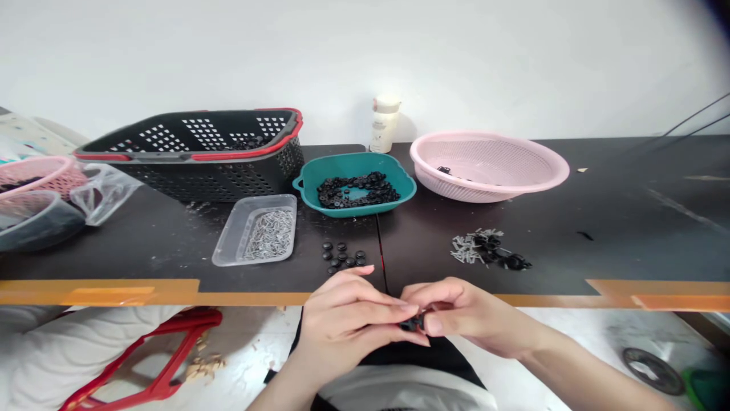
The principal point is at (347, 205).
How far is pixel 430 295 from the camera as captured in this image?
0.548 feet

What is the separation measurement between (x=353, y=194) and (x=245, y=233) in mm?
244

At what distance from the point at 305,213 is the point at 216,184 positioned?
18.9 centimetres

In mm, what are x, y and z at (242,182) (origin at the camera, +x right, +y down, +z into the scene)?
(-203, -60, 351)

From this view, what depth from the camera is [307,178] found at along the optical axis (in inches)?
15.06

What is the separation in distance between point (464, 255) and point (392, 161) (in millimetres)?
274

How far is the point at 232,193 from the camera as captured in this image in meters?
0.392

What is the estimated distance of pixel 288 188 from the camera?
39.5cm

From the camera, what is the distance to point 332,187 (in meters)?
0.441

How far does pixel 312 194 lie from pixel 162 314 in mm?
635

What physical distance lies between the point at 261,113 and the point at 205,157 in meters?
0.236

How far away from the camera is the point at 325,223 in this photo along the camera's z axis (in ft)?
1.222

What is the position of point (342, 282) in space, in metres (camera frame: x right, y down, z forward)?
(-0.004, 0.090, 0.161)

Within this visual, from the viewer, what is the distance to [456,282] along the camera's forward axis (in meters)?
0.179

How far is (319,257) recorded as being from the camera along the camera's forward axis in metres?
0.323

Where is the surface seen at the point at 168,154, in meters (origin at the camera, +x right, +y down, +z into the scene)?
(-0.267, -0.100, 0.272)

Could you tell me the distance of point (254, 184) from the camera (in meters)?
0.359
